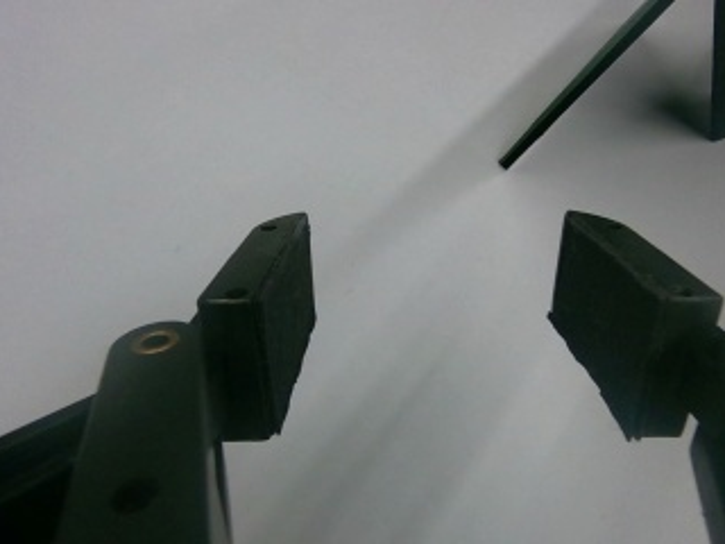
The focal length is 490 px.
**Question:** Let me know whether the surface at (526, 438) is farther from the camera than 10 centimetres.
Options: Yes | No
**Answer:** Yes

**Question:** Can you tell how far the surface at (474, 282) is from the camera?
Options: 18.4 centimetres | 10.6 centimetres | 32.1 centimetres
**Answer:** 18.4 centimetres

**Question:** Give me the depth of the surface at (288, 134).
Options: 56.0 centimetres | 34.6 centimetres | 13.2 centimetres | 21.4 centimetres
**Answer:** 21.4 centimetres

